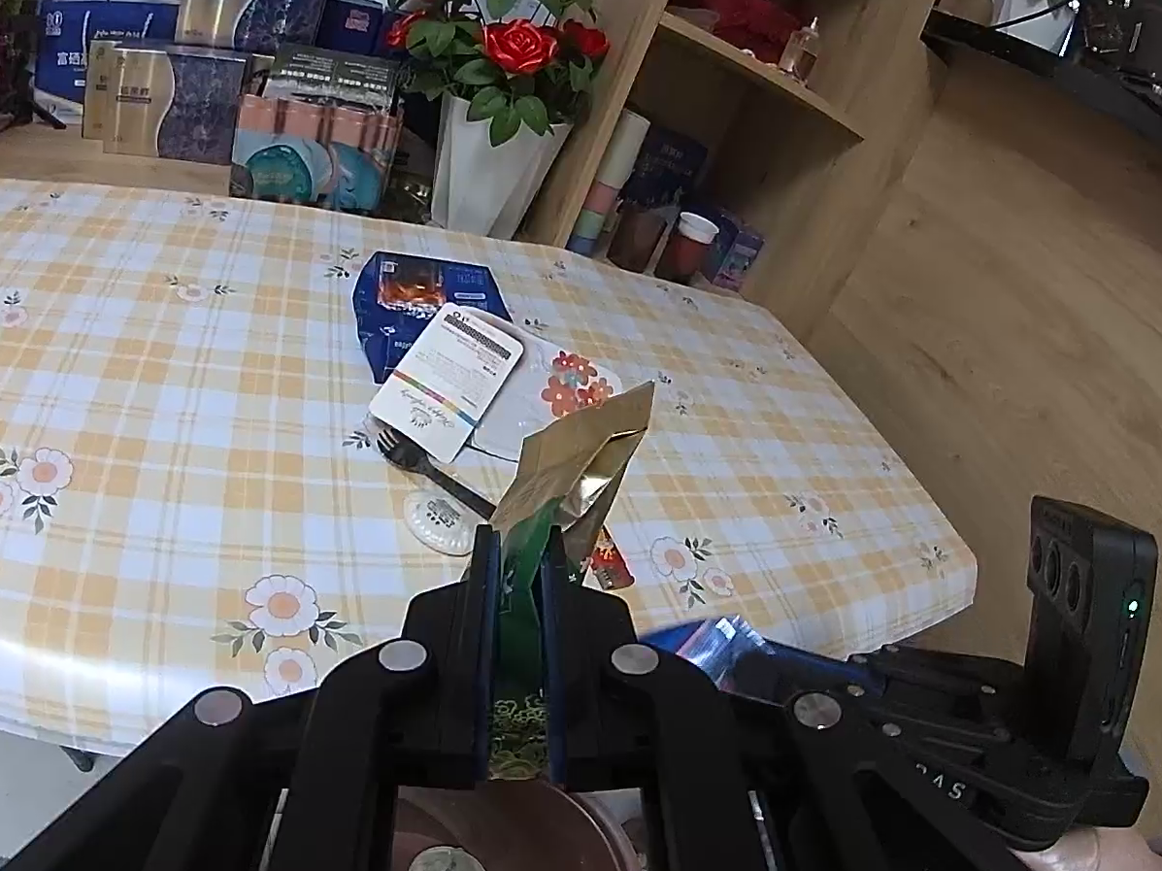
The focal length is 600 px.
Moving sideways, through which edge could the yellow plaid cloth @ [68, 480] leave the frame only after the longer trip: left or right?
right

To retreat from the blue packet @ [402, 291], should a gripper at the image's centre head left or right in the picture?
right

